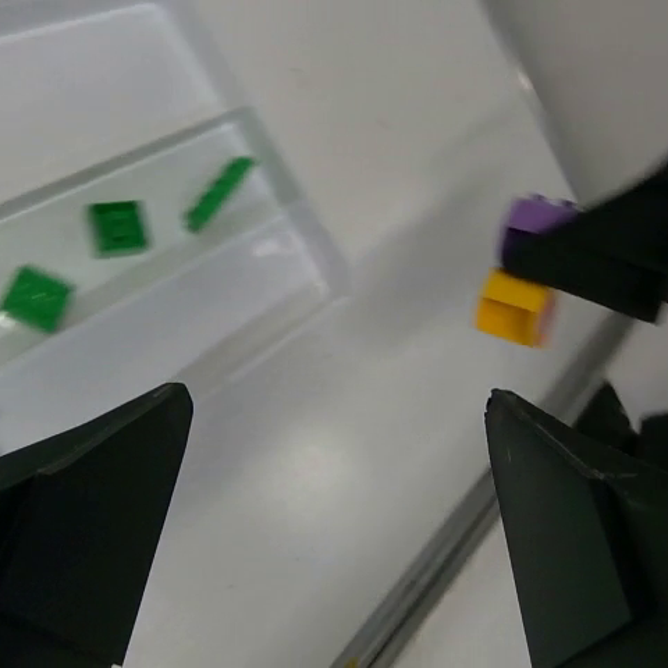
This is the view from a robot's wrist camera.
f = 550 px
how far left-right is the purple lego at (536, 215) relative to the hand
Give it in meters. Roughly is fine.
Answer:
0.10 m to the right
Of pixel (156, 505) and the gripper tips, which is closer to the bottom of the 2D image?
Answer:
pixel (156, 505)
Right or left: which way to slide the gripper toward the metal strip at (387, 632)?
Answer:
right
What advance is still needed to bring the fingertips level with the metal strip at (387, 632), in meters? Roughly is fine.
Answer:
0.02 m
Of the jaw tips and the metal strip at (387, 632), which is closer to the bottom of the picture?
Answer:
the metal strip at (387, 632)
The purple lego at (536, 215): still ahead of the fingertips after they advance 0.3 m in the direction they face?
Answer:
no
